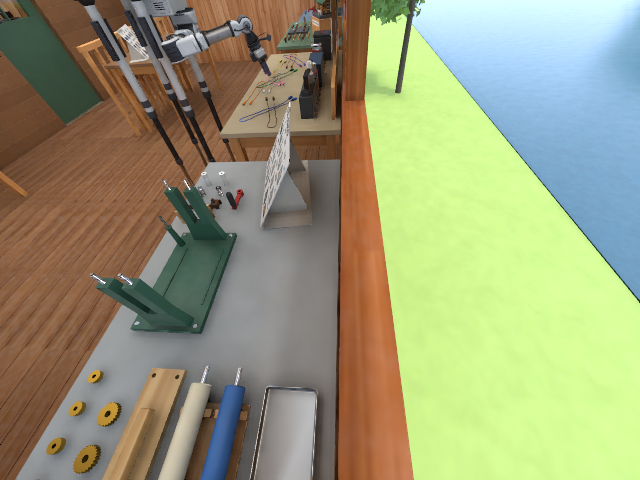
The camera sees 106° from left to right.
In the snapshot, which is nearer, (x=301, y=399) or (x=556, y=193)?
(x=301, y=399)

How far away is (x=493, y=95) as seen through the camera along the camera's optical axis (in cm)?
1043.5

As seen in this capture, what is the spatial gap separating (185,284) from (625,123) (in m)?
13.99

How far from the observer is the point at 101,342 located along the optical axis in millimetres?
660

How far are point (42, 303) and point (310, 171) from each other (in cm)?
210.7

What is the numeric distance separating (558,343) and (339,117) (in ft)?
18.12

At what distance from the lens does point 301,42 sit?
7.912ft

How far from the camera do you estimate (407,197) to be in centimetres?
678.3

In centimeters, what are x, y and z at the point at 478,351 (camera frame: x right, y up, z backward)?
(274.8, -193.3, -420.0)

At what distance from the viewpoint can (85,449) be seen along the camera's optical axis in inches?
19.91

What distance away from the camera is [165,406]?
0.54 metres

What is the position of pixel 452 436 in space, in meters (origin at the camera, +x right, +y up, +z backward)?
(1.924, -2.853, -3.517)

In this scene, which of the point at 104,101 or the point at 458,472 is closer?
the point at 458,472

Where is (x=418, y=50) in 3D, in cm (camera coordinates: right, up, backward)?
(620.6, 1194.0, -1526.3)

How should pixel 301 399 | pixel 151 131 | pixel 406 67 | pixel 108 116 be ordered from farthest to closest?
pixel 406 67 > pixel 108 116 > pixel 151 131 > pixel 301 399

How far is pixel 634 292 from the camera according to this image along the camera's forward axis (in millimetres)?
4639

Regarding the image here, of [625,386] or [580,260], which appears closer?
[625,386]

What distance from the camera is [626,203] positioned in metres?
6.07

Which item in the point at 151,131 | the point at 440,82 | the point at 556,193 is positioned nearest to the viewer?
the point at 151,131

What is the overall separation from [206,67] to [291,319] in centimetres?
614.9

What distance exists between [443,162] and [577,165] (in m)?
3.70

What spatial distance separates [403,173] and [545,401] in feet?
19.54

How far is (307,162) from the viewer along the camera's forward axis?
3.728 feet
